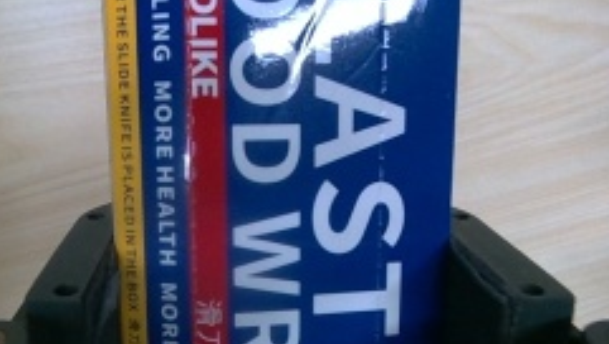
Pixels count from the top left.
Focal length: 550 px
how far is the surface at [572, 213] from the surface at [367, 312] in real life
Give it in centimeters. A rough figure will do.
Looks like 30 centimeters.
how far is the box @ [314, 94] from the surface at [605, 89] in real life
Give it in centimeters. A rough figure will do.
Looks like 31 centimeters.
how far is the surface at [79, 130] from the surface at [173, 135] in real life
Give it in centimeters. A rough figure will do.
Looks like 18 centimeters.
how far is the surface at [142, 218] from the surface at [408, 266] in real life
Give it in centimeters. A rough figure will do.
Looks like 4 centimeters.
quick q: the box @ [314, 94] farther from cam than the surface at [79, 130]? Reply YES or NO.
NO
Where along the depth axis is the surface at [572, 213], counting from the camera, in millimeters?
350 millimeters.
